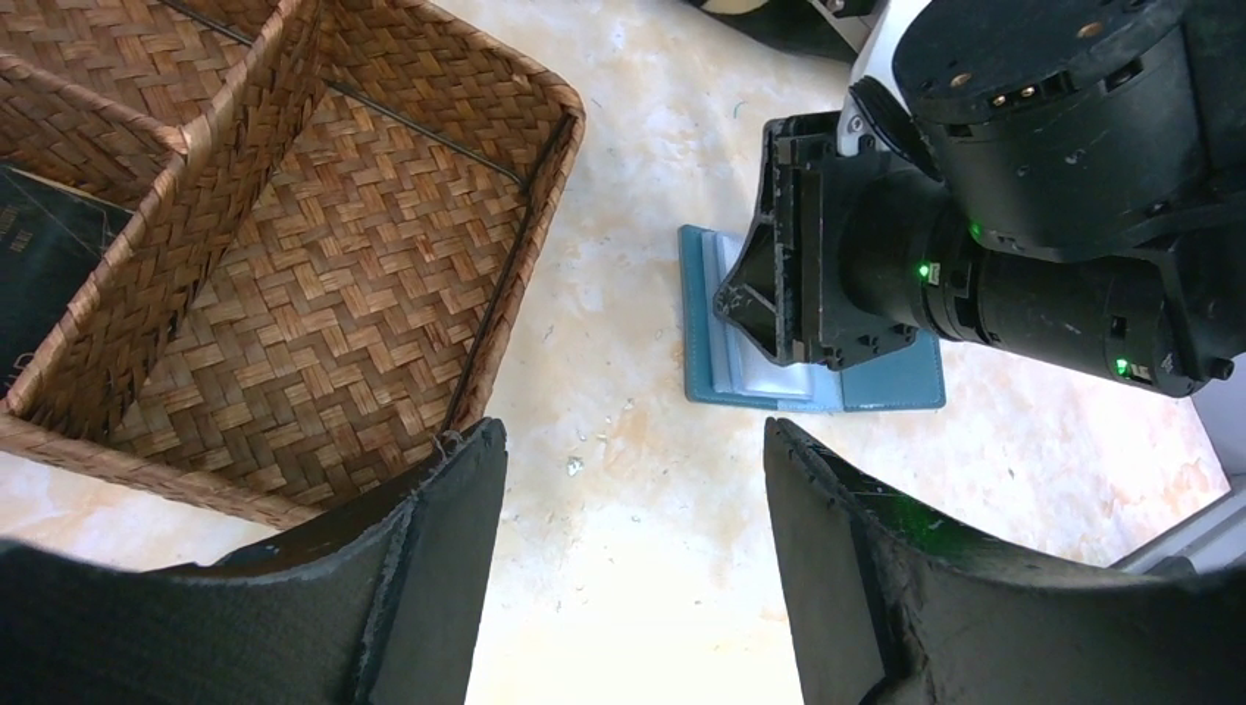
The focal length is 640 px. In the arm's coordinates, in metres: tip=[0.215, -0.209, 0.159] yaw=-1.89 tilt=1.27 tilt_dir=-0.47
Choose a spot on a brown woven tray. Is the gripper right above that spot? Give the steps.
Brown woven tray: at (331, 359)
Where the gripper would land: (491, 508)
Gap right in the image: about -0.072 m
Gap up in the image: about 0.055 m
Image right, in the arm's axes = (cos(yaw), sin(yaw)) = (cos(-1.89), sin(-1.89)) = (-0.314, -0.949)
Image up, in the arm's axes = (-sin(yaw), cos(yaw)) = (0.949, -0.314)
Move = gap right * image right + gap up * image up = -0.072 * (-0.314, -0.949) + 0.055 * (0.949, -0.314) = (0.075, 0.051) m
Goal = tip + move = (0.215, -0.209) + (0.075, 0.051) = (0.290, -0.158) m
Length of the move = sqrt(0.075^2 + 0.051^2) = 0.091 m
Lined up (within 0.02 m)? 0.091 >= 0.02, so no
